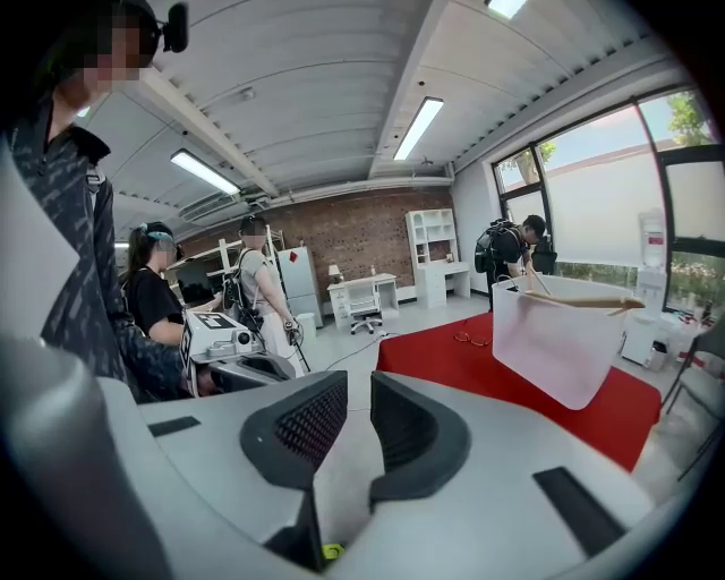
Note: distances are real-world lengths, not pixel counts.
The straight-line distance between pixel (385, 240) and pixel (440, 152) is 2.19 m.
Pixel (392, 207) appears at a camera distance of 3.66 m.
Pixel (440, 152) lies at roughly 2.72 m from the camera.
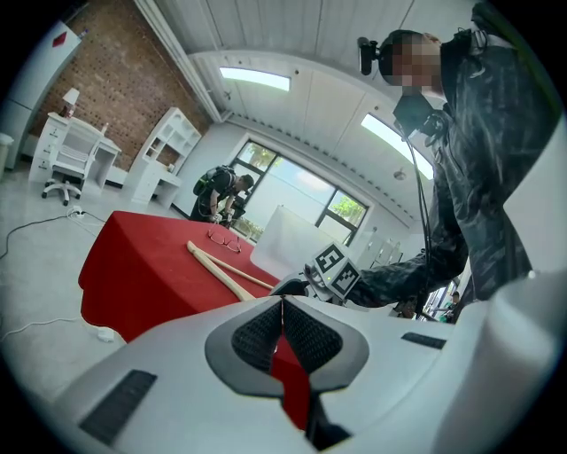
The straight-line distance between pixel (175, 178) and pixel (197, 120) is 1.67 m.
Pixel (283, 168) appears at a camera distance of 3.35 m.
Pixel (279, 266) lies at roughly 0.49 m from the camera.
